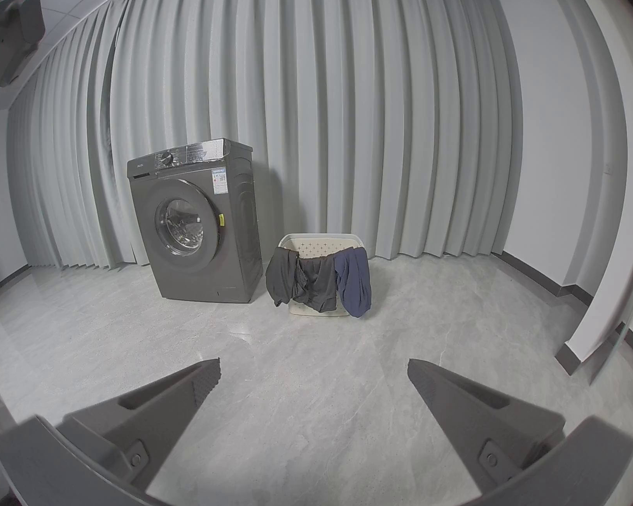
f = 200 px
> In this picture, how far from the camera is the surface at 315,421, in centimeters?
Maybe 50 cm.
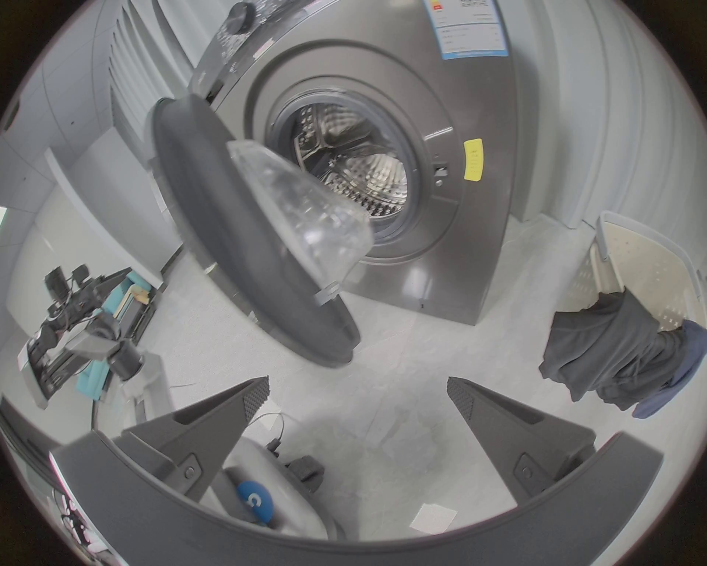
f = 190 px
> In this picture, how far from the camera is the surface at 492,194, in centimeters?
Maybe 21 cm.
